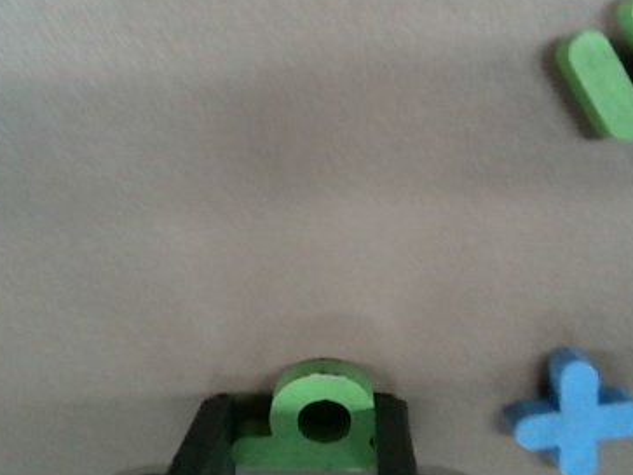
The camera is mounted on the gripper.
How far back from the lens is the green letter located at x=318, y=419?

0.160 m.

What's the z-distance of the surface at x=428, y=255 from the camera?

Somewhere near 0.149 m.

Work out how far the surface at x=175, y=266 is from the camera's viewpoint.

0.151 m.

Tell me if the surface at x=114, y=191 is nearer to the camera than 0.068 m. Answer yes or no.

No.

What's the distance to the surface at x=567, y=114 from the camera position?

Somewhere near 0.139 m.

